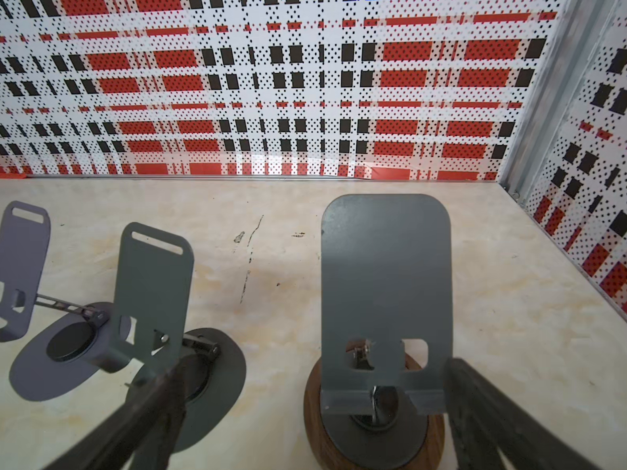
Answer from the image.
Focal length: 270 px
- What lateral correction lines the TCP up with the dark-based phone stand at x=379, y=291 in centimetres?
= right: 3.4
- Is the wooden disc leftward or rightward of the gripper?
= right
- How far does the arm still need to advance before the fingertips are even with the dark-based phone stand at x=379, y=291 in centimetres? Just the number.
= 4.6
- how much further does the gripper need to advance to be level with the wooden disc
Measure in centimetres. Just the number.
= 2.6
